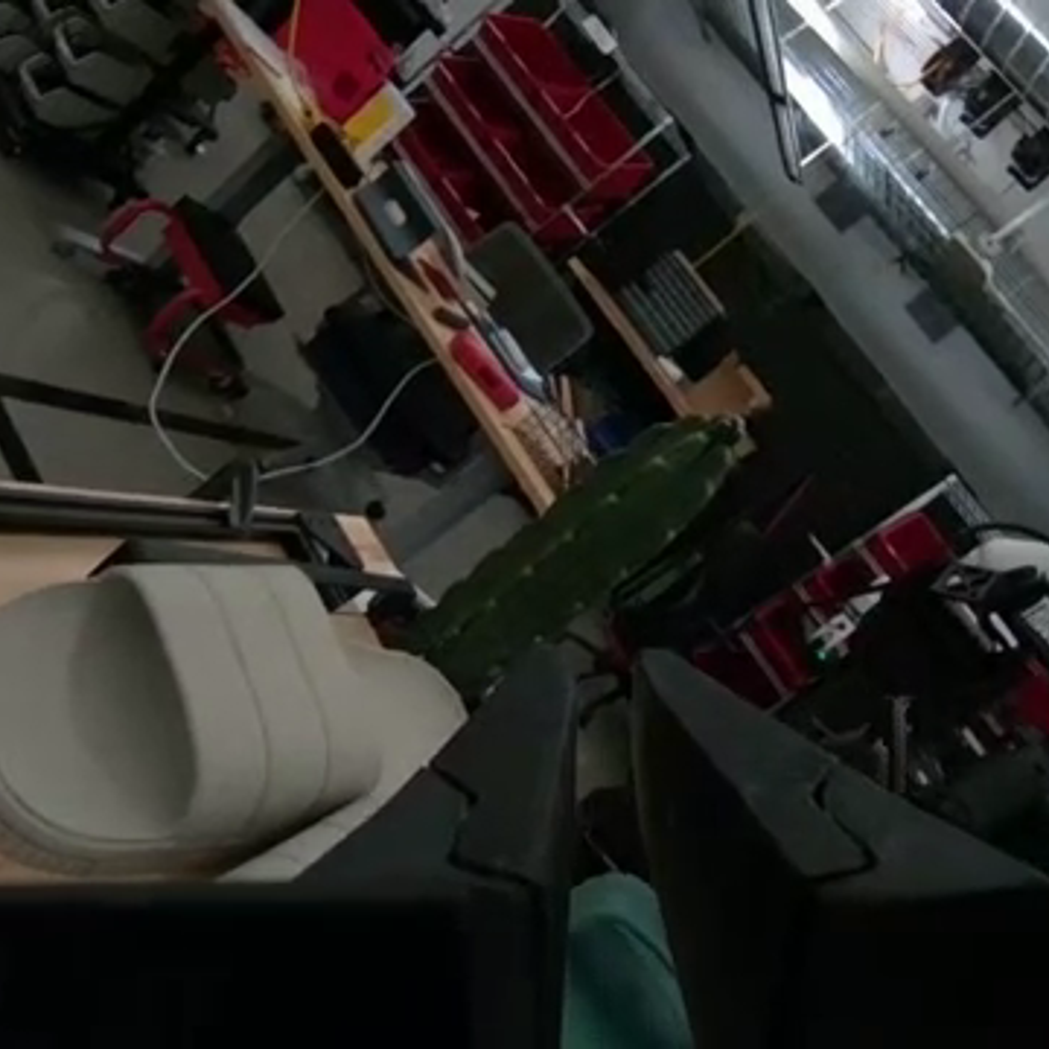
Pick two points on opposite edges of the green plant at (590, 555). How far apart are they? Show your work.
Physical span ≈ 6.0 cm
Endpoints: (550, 508), (616, 586)
Apparent span = √((616 − 550)² + (586 − 508)²) = 102 px
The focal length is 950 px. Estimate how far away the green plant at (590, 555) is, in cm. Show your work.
Depth = focal length × physical span / apparent span = 950 × 6.0 / 102 = 55.9 cm
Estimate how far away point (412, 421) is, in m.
2.64
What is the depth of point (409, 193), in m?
2.32
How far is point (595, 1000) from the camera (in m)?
0.41
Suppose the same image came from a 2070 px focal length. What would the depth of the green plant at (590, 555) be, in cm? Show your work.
Depth = focal length × physical span / apparent span = 2070 × 6.0 / 102 = 121.8 cm
